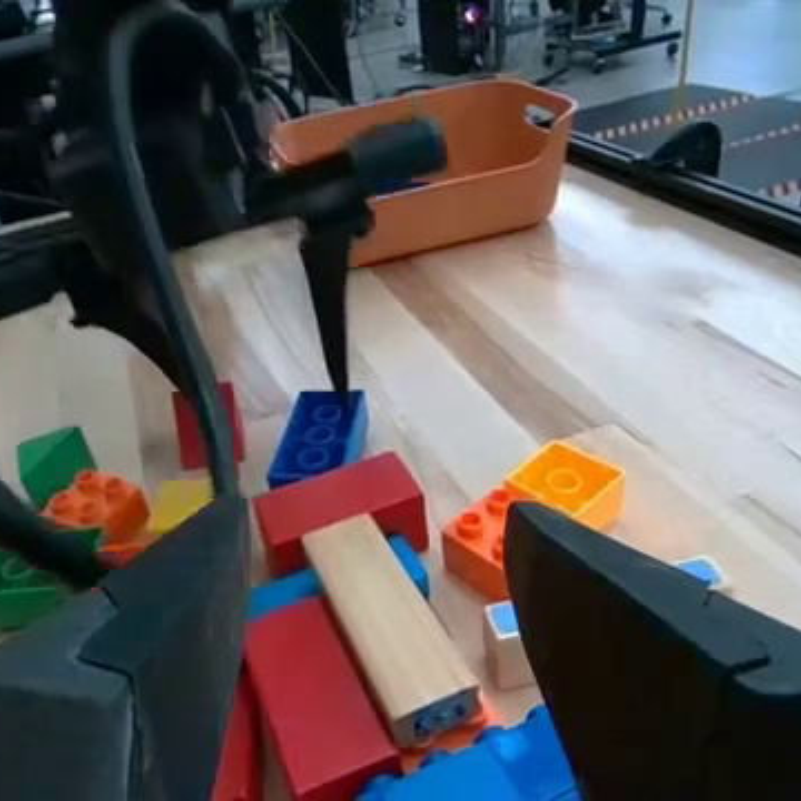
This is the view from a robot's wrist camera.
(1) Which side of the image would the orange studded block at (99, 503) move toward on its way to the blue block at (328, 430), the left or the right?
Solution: right
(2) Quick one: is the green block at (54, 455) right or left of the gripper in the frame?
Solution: left
